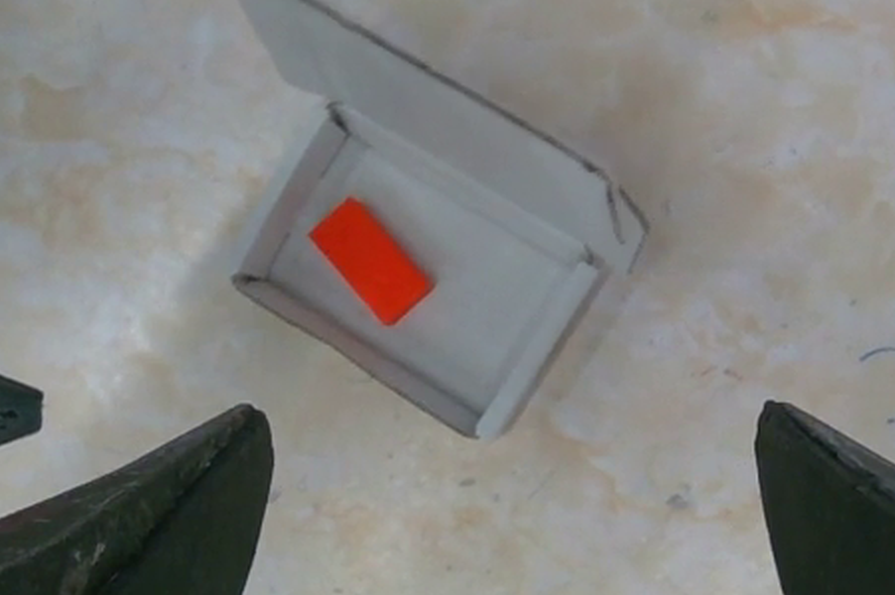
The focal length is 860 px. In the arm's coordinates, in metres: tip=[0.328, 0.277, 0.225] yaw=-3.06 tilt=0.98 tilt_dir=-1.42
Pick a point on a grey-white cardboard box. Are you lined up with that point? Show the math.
Grey-white cardboard box: pixel (514, 223)
Where the gripper would land, going straight down: (567, 410)
Offset right in the image ≈ -0.021 m
Offset up in the image ≈ 0.076 m
Image right, in the arm's axes = (cos(yaw), sin(yaw)) = (cos(-3.06), sin(-3.06)) = (-0.997, -0.082)
Image up, in the arm's axes = (-sin(yaw), cos(yaw)) = (0.082, -0.997)
Move = offset right × image right + offset up × image up = -0.021 × (-0.997, -0.082) + 0.076 × (0.082, -0.997) = (0.027, -0.074) m
Goal = tip + move = (0.328, 0.277) + (0.027, -0.074) = (0.355, 0.203) m
Length of the move = √(0.027² + (-0.074)²) = 0.079 m
Lined up (within 0.02 m)? 0.079 ≥ 0.02, so no
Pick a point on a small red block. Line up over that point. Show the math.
Small red block: pixel (370, 258)
Where the gripper would land, going straight down: (567, 410)
Offset right in the image ≈ -0.079 m
Offset up in the image ≈ 0.061 m
Image right, in the arm's axes = (cos(yaw), sin(yaw)) = (cos(-3.06), sin(-3.06)) = (-0.997, -0.082)
Image up, in the arm's axes = (-sin(yaw), cos(yaw)) = (0.082, -0.997)
Move = offset right × image right + offset up × image up = -0.079 × (-0.997, -0.082) + 0.061 × (0.082, -0.997) = (0.084, -0.054) m
Goal = tip + move = (0.328, 0.277) + (0.084, -0.054) = (0.412, 0.223) m
Length of the move = √(0.084² + (-0.054)²) = 0.100 m
Lined up to begin with (within 0.02 m)? 0.100 ≥ 0.02, so no
